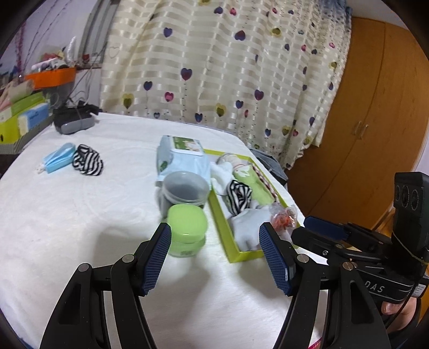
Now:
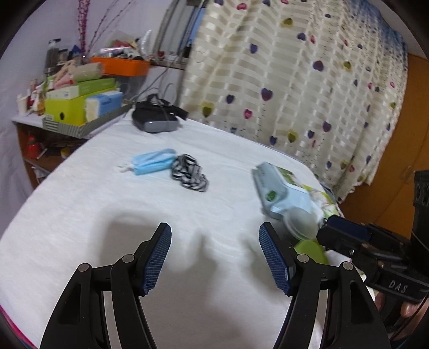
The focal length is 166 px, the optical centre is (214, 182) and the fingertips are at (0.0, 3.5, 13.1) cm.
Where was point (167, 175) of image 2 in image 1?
[71, 167]
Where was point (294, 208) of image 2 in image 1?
[177, 172]
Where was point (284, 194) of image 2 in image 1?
[171, 160]
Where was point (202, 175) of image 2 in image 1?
[100, 161]
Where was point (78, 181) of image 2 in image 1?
[9, 190]
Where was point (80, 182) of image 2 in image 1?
[10, 190]
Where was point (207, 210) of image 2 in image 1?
[98, 191]
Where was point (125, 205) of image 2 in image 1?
[36, 200]
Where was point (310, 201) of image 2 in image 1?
[210, 163]
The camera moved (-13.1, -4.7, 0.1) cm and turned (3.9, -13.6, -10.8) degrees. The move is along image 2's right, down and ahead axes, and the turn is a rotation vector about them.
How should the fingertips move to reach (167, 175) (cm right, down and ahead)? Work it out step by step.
In image 1: (71, 167)
Lens distortion: too large to triangulate
Depth by eye ≈ 31.4 cm
Right of the camera ≈ -9.1 cm
Down from the camera ≈ -1.3 cm
From the fingertips = (right, down, depth) − fingertips = (-9.1, -1.3, 31.4) − (0.0, 3.5, 13.1) = (-9.1, -4.8, 18.3) cm
Would the fingertips close on that exact spot? no
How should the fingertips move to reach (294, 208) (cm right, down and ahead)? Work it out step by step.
In image 1: (177, 172)
Lens distortion: too large to triangulate
Depth by eye ≈ 25.7 cm
Right of the camera ≈ 13.8 cm
Down from the camera ≈ 4.5 cm
From the fingertips = (right, down, depth) − fingertips = (13.8, 4.5, 25.7) − (0.0, 3.5, 13.1) = (13.8, 1.0, 12.6) cm
Would the fingertips close on that exact spot? no
